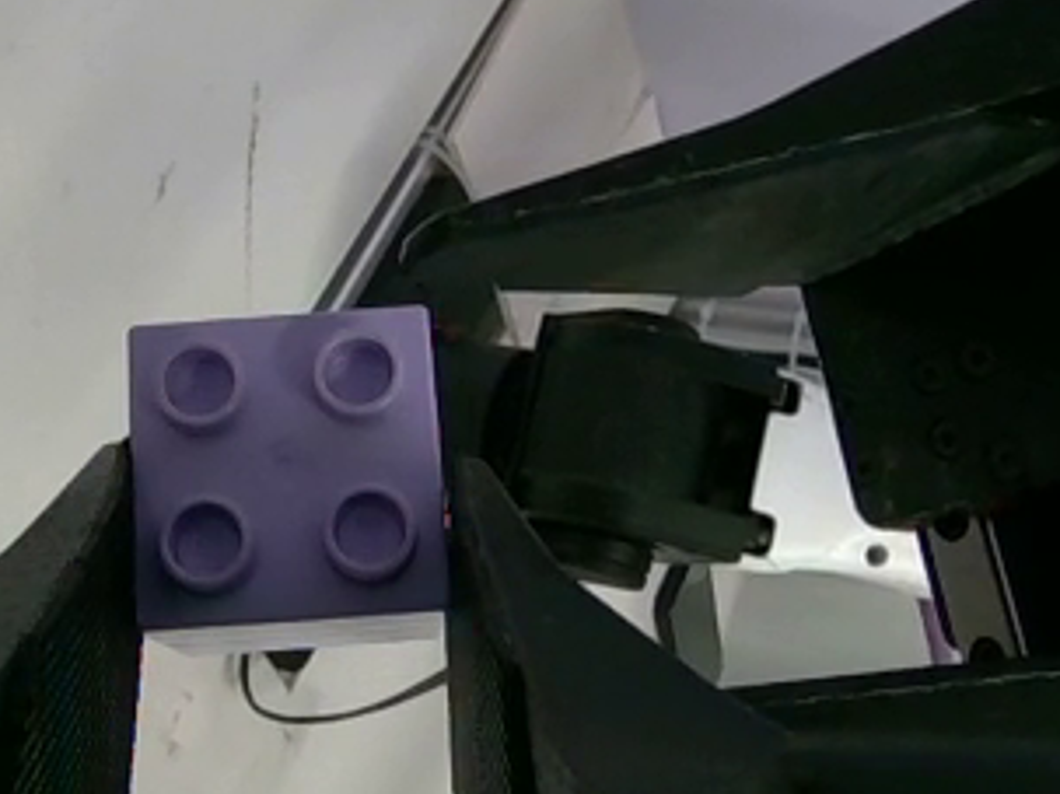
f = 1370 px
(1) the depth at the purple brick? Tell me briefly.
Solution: The estimated depth of the purple brick from the camera is 5.2 inches.
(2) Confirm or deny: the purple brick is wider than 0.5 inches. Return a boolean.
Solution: True
